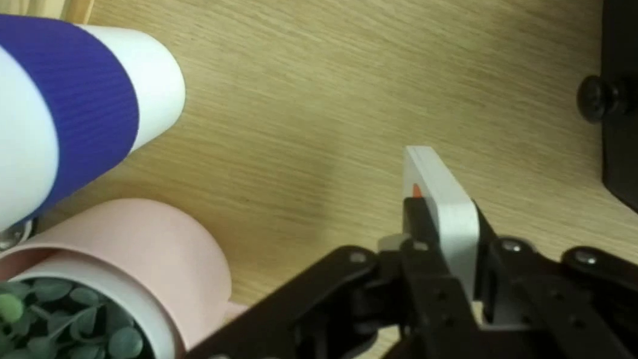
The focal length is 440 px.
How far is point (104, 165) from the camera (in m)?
0.205
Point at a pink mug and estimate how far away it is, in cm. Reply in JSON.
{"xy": [136, 234], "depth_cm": 24.6}
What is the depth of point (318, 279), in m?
0.109
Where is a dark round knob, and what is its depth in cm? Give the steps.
Position in the image: (600, 95)
Edge pixels: (591, 76), (607, 117)
Size in the image = √((607 − 591)² + (117 − 76)²) = 44 px
Physical size ≈ 2.2 cm
Depth = focal length × physical size / size in the image = 440 × 2.2 / 44 = 22.0 cm
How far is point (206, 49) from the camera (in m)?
0.264
